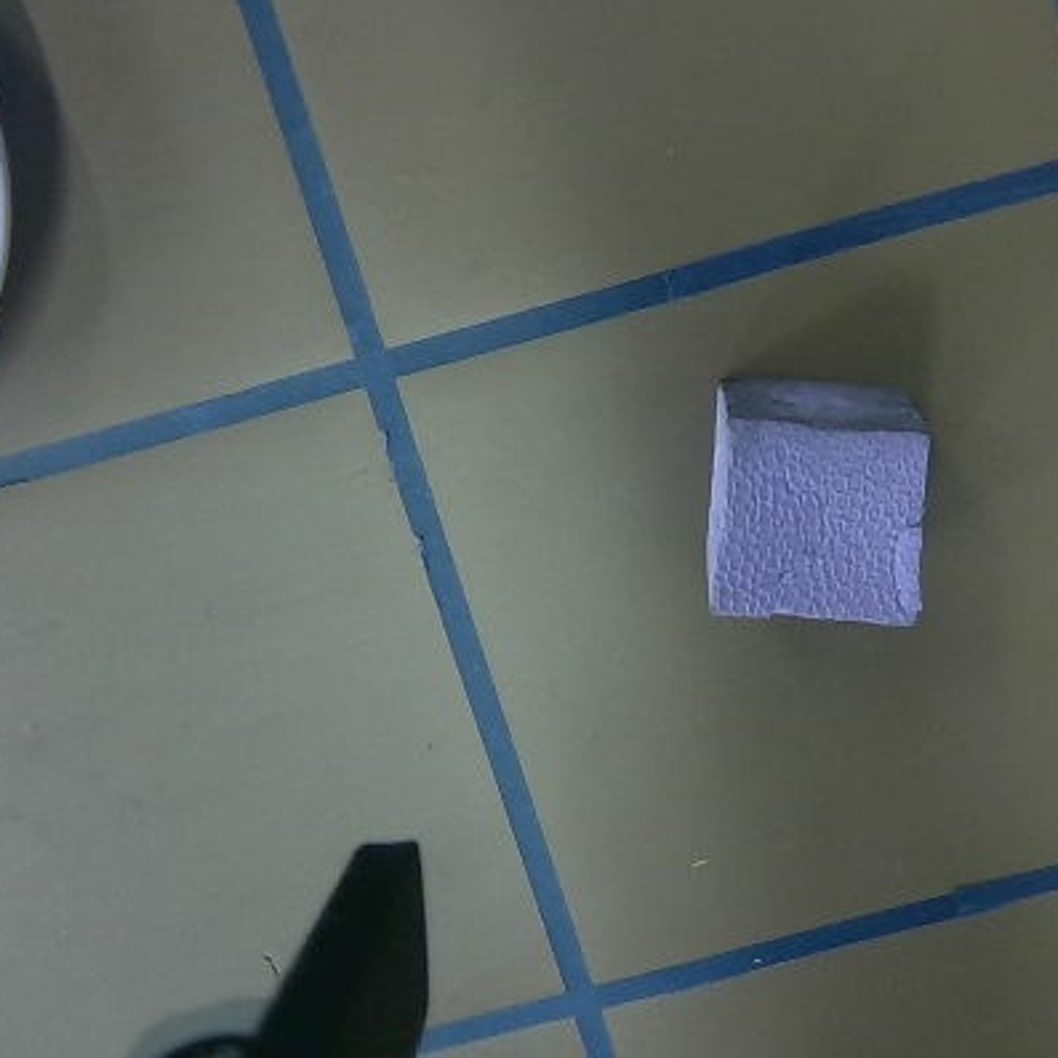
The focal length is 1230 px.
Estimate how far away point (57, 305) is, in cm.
38.7
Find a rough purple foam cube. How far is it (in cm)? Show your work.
Pixel: (814, 536)
Endpoints: (712, 496), (922, 507)
Apparent size = √((922 - 712)² + (507 - 496)²) = 210 px
Real size ≈ 5.8 cm
Depth = focal length · real size / apparent size = 1230 · 5.8 / 210 = 34.0 cm
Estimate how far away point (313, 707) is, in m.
0.414
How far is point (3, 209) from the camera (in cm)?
35.4
